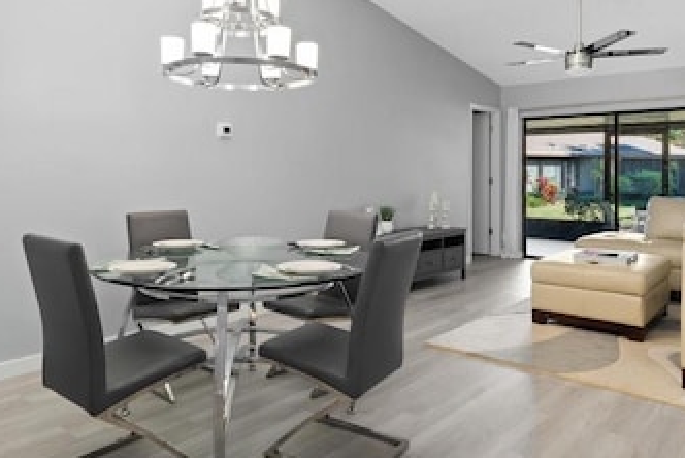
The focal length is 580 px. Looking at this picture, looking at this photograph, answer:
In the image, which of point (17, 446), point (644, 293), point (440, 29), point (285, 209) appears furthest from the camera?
point (440, 29)

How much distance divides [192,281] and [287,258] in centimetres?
61

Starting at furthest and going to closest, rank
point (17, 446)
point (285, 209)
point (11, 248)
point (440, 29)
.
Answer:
point (440, 29) → point (285, 209) → point (11, 248) → point (17, 446)

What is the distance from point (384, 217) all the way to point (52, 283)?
4.01 metres

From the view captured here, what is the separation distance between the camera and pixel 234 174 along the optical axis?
4.51 meters

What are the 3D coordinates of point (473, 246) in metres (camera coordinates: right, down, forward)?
(1.75, 0.19, 7.97)

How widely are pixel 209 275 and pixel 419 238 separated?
86 cm

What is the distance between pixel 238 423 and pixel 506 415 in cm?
127

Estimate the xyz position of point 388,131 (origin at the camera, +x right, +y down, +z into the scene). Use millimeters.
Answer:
(480, -1048, 6040)

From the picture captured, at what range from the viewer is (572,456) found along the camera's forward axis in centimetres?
255

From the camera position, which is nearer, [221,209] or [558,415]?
[558,415]

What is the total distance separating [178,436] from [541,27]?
505 cm

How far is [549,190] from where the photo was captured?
358 inches

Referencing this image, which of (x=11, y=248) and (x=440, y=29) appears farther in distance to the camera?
(x=440, y=29)

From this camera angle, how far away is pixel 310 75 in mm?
2800

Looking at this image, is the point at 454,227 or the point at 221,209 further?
the point at 454,227

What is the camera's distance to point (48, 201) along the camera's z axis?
11.4ft

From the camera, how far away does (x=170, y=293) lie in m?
2.26

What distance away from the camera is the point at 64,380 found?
84.9 inches

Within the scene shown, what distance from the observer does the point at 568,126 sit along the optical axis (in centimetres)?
812

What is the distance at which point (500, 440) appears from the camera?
2.70 meters

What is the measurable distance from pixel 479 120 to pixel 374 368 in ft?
20.3

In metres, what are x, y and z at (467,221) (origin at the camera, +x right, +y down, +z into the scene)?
(1.56, -0.13, 7.39)
